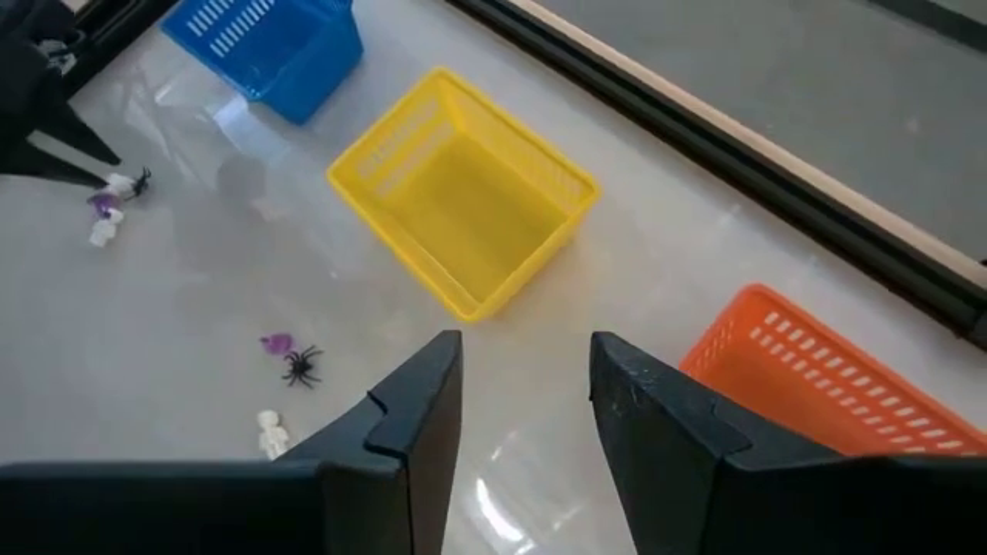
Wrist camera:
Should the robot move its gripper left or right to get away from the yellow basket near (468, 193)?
Right
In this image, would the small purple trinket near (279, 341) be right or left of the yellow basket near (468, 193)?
Left
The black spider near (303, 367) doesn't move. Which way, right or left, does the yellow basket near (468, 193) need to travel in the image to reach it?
Left
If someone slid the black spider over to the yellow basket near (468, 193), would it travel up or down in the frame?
Up
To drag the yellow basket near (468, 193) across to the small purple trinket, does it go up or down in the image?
Down
